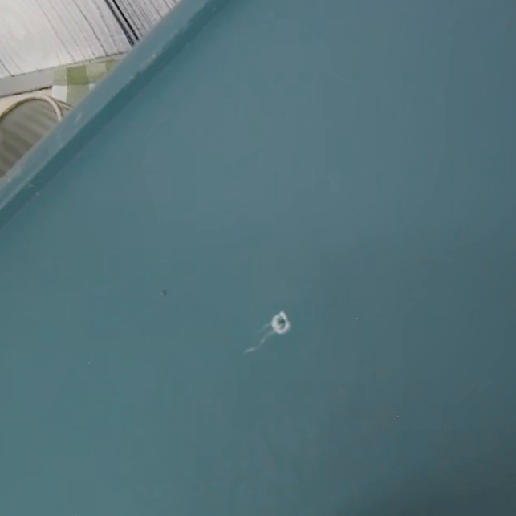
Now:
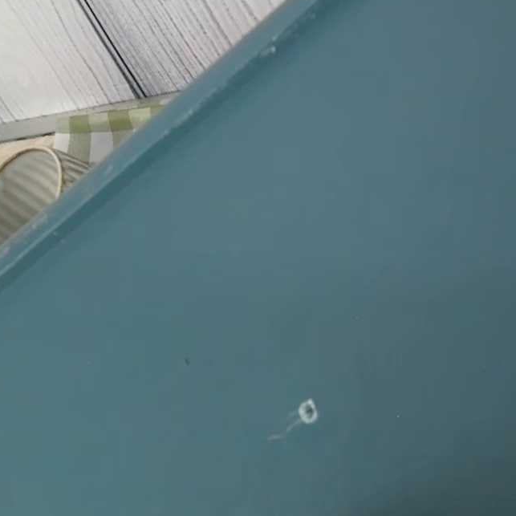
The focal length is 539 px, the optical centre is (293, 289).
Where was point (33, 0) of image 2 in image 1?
out of view
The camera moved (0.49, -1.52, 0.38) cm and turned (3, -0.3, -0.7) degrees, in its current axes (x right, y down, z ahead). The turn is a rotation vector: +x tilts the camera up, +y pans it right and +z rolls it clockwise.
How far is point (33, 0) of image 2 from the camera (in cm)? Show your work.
In image 1: out of view, so can't triangulate
Depth ≈ 45.2 cm
